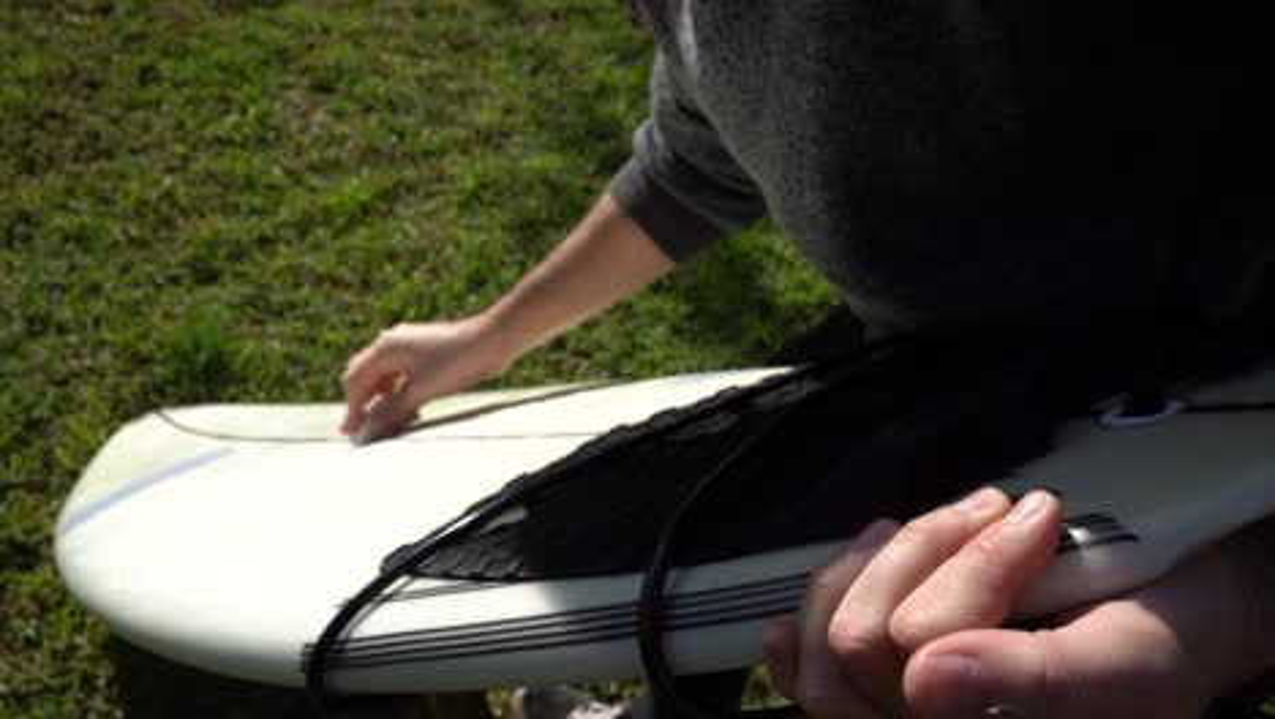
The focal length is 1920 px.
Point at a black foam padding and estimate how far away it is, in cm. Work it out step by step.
Pixel: (810, 450)
Edges: (418, 565), (1197, 341)
Span in the image = √((1197 − 418)² + (565 − 341)²) = 811 px
True span ≈ 52.0 cm
Depth = focal length × true span ÷ span in the image = 1920 × 52.0 ÷ 811 = 123.1 cm
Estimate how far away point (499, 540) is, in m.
1.30
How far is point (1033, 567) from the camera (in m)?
1.01
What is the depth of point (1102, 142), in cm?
115.9
